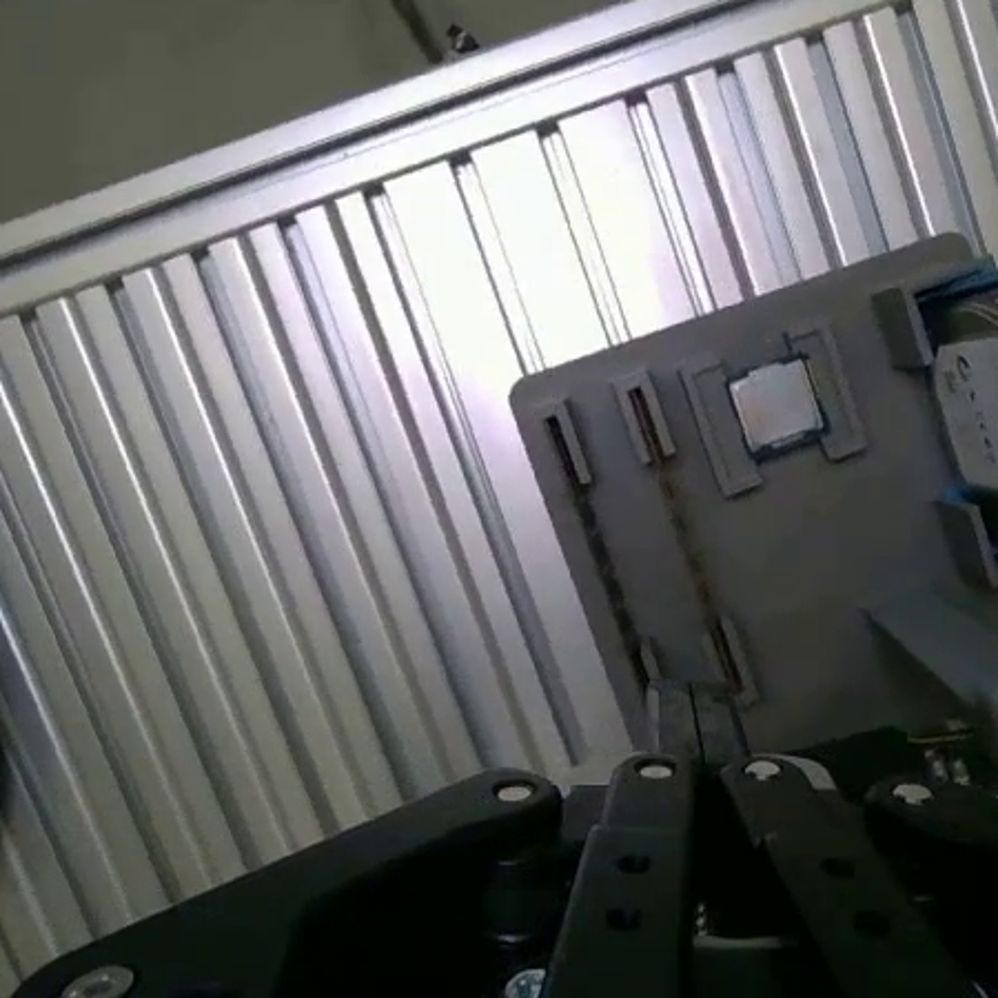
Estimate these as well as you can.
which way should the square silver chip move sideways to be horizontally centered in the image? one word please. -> Left.
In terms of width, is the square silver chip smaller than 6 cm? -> Yes.
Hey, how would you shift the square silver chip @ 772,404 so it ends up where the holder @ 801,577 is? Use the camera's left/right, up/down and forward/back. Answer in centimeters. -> Right 1.6 cm, down 7.3 cm and forward 1.9 cm.
